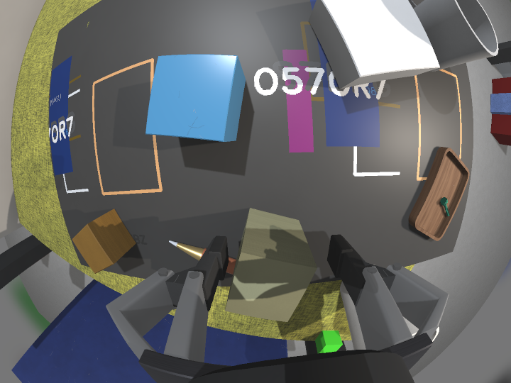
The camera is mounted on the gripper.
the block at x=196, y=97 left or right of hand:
left
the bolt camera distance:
15 centimetres
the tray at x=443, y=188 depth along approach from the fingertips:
5 centimetres
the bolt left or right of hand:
right
